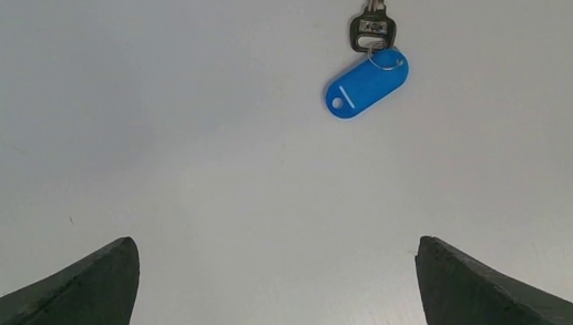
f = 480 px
The key seen at column 371, row 23 appears at a camera distance of 264 millimeters.
The z-distance from the camera to point column 527, row 79 is 268 millimeters.
The Euclidean distance from the key seen at column 371, row 23 to the oblong bright blue tag seen at column 366, row 85 measures 35 millimeters.
From where the picture was taken, the oblong bright blue tag seen at column 366, row 85 is about 260 millimeters away.
The range offset of point column 238, row 265 beyond point column 71, row 297 is 172 millimeters.
Along the camera's viewing axis, point column 214, row 58 is 266 millimeters out.
Along the camera's viewing axis, point column 491, row 51 is 267 millimeters out.
